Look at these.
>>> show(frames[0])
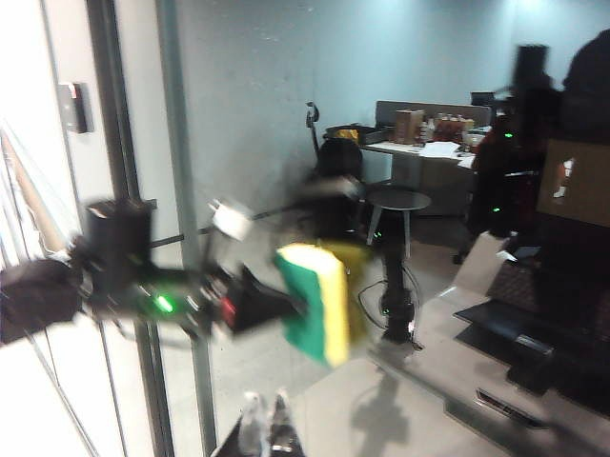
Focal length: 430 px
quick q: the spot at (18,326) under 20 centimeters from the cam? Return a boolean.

false

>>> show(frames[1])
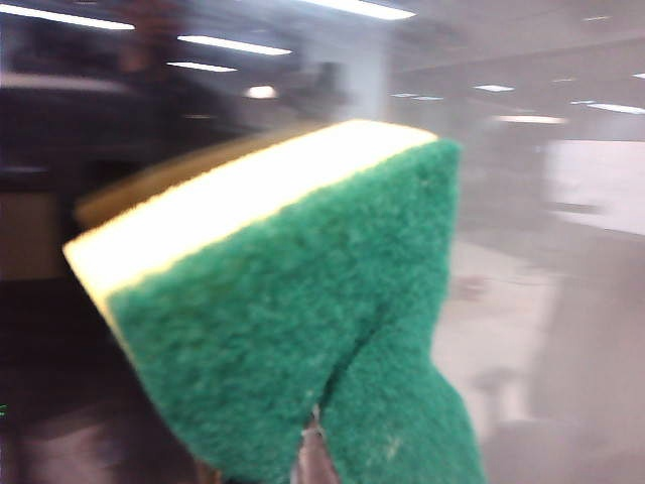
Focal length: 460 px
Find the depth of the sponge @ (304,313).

Its depth is about 7.8 centimeters.

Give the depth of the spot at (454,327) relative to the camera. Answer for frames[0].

Looks like 118.4 centimeters.

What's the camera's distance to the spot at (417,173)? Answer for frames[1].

Roughly 8.6 centimeters from the viewpoint.

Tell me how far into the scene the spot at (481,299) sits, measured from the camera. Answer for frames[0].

130.1 centimeters or so.

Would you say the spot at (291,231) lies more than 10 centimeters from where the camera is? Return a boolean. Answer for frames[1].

false

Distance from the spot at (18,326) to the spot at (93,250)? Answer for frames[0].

8.6 centimeters or so.

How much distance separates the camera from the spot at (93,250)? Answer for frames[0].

Looks like 38.5 centimeters.

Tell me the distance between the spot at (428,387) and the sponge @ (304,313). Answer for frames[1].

I'd say 3.5 centimeters.

